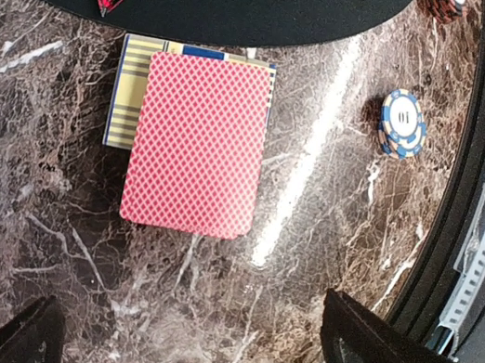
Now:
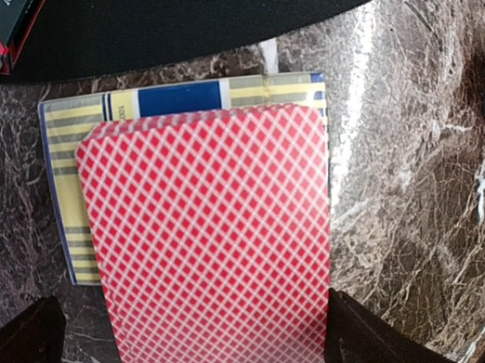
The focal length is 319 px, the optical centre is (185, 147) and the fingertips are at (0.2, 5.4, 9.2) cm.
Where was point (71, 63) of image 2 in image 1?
[144, 24]
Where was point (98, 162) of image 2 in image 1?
[162, 63]
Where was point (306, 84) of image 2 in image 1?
[266, 66]
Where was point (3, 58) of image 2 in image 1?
[104, 6]
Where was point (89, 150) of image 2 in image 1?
[159, 56]
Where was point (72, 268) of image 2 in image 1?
[107, 133]
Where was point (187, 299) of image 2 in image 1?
[181, 161]
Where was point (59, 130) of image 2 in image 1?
[134, 50]
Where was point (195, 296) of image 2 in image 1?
[185, 160]
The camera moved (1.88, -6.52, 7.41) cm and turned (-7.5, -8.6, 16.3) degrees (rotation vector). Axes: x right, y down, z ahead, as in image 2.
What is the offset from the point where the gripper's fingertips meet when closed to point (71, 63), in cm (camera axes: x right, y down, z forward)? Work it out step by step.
Same point in image 1: (144, 24)
Lens distortion: noticeable, but triangulation still works here
Without the rotation = (144, 24) rotated by (7.5, 8.6, -16.3) degrees = (150, -13)
Disparity in x = 150 - 71 = 79 px
Pixels from centre = 150 - 185 = -35 px
Depth = (focal length * move right - pixels from centre * move ahead) / disparity = (319 * 1.88 - (-35) * 7.41) / 79 = (599.72 - (-259.35)) / 79 = 859.07 / 79 = 10.9 cm
Right of the camera: about -4.2 cm
Down from the camera: about -3.1 cm
Offset = (right, down, depth) - fingertips = (-4.2, -3.1, 10.9) - (0.2, 5.4, 9.2) = (-4.4, -8.5, 1.7) cm
Is that point where the fingertips would close? no
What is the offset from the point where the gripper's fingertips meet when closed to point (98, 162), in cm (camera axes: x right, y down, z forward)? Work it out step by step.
Same point in image 1: (162, 63)
Lens distortion: small
Without the rotation = (162, 63) rotated by (7.5, 8.6, -16.3) degrees = (180, 21)
Disparity in y = 21 - 162 = -141 px
Pixels from centre = 21 - 147 = -126 px
Depth = (focal length * move down - pixels from centre * move ahead) / disparity = (319 * (-6.52) - (-126) * 7.41) / (-141) = (-2079.88 - (-933.66)) / (-141) = -1146.22 / (-141) = 8.1 cm
Right of the camera = (x - centre x) * depth / focal length = (98 - 185) * 8.1 / 319 = -2.2 cm
Down from the camera = (y - centre y) * depth / focal length = (162 - 147) * 8.1 / 319 = 0.4 cm
Offset = (right, down, depth) - fingertips = (-2.2, 0.4, 8.1) - (0.2, 5.4, 9.2) = (-2.4, -5.0, -1.1) cm
Is that point where the fingertips would close? no
